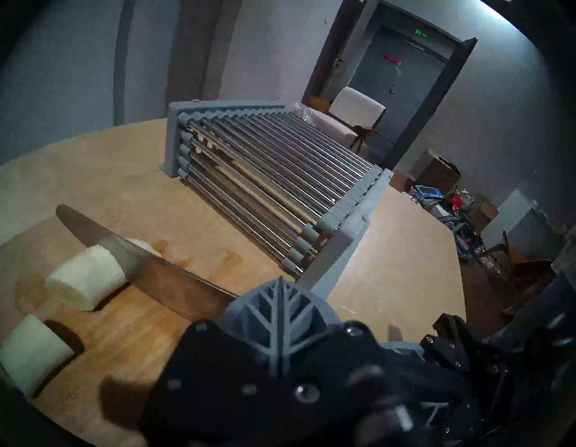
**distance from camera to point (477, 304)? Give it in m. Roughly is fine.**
1.71 meters, roughly.

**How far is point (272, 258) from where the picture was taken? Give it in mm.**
236 millimeters or so.

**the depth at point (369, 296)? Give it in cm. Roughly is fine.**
25 centimeters, roughly.

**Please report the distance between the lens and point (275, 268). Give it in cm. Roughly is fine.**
23 centimeters from the camera.

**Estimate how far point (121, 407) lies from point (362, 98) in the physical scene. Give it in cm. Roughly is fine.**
Around 290 centimeters, point to point.

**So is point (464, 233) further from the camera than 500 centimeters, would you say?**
no

